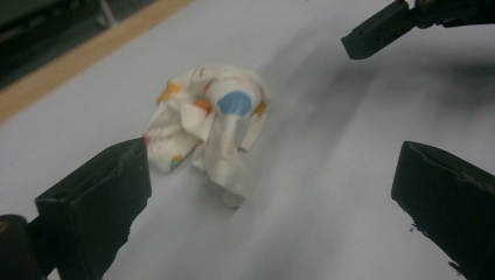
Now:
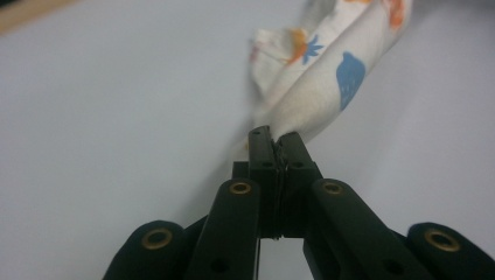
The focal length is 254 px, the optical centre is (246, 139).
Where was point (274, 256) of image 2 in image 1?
out of view
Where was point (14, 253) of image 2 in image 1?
out of view
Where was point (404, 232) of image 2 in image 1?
out of view
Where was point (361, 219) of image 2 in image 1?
on the gripper
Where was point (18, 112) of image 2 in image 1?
out of view
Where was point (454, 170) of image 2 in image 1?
out of view
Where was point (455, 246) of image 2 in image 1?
on the gripper
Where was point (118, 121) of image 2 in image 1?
out of view
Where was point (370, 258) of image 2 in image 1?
on the gripper
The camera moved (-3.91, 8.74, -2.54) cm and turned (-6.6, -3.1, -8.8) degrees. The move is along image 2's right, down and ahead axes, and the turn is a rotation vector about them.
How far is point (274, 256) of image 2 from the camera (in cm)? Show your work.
Match in image 1: out of view, so can't triangulate
Depth by eye ≈ 15.5 cm
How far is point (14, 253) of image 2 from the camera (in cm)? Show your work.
Match in image 1: out of view, so can't triangulate
Depth by eye ≈ 15.7 cm
